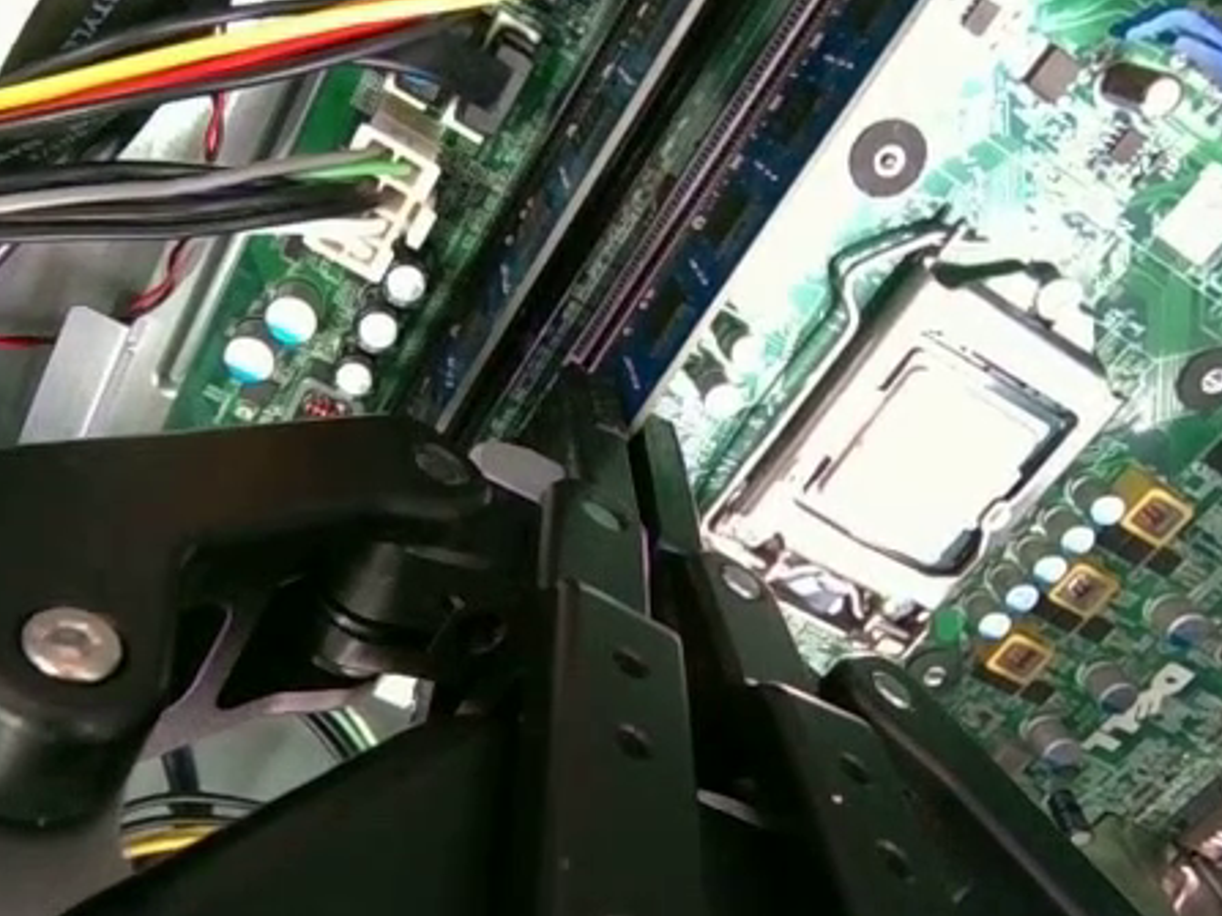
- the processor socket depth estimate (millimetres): 183
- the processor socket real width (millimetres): 58
